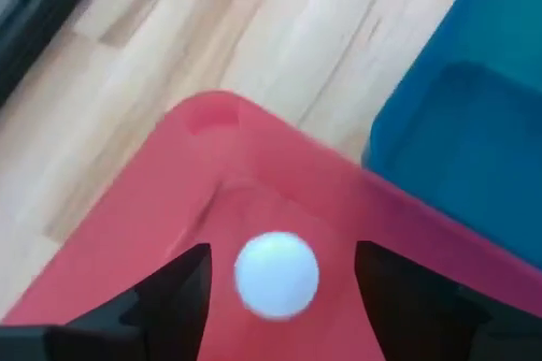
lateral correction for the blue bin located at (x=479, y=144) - Right
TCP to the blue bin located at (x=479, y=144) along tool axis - 8.0 centimeters
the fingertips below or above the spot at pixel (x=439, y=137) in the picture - Below
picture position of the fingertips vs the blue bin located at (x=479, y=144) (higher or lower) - Lower
